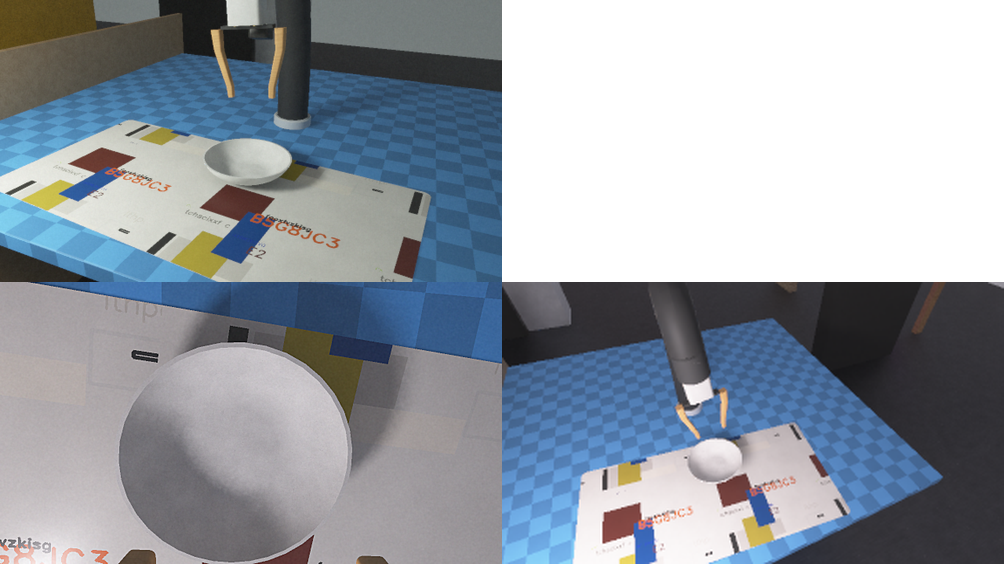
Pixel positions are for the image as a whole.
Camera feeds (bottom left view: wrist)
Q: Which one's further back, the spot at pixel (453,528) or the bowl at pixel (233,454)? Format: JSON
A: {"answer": "spot at pixel (453,528)"}
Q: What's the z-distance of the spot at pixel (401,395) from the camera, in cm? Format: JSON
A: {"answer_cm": 24.4}
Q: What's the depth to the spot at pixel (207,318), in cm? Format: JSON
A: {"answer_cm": 21.8}
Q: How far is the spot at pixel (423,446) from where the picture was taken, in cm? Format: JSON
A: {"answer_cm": 25.7}
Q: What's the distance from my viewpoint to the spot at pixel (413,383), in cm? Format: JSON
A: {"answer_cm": 24.3}
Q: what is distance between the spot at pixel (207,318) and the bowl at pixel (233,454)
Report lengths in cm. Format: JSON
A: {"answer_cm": 10.4}
